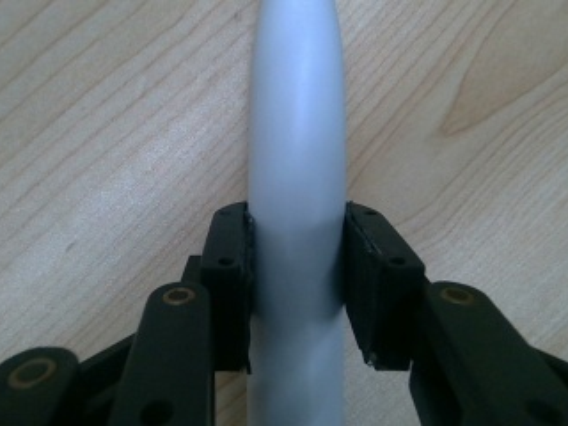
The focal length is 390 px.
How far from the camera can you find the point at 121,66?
104mm

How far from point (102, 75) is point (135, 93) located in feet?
0.034

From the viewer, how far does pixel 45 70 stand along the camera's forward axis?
0.101m

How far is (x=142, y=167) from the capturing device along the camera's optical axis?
106mm

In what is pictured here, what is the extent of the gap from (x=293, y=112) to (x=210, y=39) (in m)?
0.040

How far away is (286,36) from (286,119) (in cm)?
1.9

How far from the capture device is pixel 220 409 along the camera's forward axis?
0.312ft

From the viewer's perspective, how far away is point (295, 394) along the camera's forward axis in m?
0.092

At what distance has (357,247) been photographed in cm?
8.6

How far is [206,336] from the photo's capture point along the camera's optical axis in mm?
60

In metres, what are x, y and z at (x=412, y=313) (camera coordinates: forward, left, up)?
(0.078, -0.025, -0.020)

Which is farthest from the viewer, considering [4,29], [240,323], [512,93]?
[512,93]

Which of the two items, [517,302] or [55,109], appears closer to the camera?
[55,109]

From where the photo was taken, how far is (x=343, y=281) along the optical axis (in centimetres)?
9.5

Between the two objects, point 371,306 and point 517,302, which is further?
point 517,302

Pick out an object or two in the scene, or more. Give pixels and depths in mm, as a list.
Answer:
- toothbrush (299, 149): 88 mm

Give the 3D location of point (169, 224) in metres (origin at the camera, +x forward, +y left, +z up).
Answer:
(0.108, 0.033, -0.003)

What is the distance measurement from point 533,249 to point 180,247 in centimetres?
10.7
